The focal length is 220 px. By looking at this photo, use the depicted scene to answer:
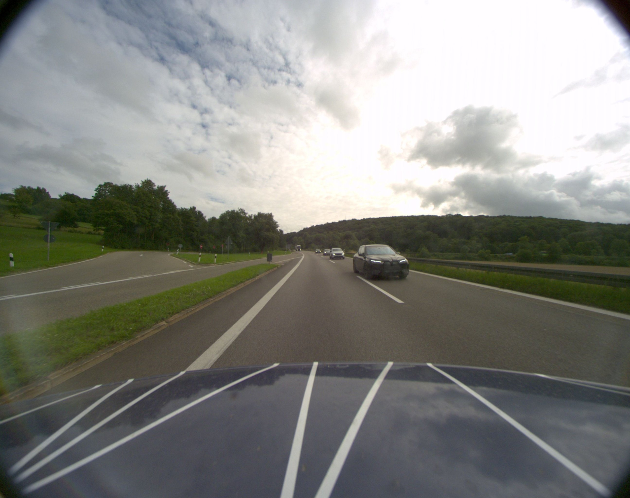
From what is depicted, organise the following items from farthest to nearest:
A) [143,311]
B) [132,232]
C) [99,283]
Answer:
[132,232]
[99,283]
[143,311]

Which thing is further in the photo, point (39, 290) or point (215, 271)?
point (215, 271)

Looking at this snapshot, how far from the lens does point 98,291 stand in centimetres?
901

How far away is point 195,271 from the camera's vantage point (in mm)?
17079

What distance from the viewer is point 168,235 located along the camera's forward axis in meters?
67.7

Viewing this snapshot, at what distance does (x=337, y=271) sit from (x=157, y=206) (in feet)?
195

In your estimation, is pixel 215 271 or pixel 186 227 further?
pixel 186 227

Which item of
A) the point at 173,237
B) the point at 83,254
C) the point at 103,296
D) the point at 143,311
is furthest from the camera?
the point at 173,237

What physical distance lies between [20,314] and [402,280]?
13112 mm

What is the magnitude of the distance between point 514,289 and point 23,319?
45.8 feet

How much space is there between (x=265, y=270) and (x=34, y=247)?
33.4m

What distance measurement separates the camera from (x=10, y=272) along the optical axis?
12616 mm

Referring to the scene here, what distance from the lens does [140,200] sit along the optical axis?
174 feet

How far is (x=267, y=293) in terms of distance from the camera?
8672mm

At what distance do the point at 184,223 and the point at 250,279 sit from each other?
6688 centimetres

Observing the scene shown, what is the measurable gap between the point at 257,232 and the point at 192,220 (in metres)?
23.6

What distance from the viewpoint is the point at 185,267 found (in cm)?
1962

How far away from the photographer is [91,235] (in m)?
69.2

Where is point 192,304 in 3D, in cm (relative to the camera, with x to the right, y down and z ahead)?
(-348, 150, 624)

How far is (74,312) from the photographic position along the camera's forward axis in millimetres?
6126

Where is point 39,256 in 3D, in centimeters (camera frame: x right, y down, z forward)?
(-2631, 52, 2099)

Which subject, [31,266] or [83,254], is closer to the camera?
[31,266]

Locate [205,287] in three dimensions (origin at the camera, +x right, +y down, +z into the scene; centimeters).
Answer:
(-418, 137, 840)
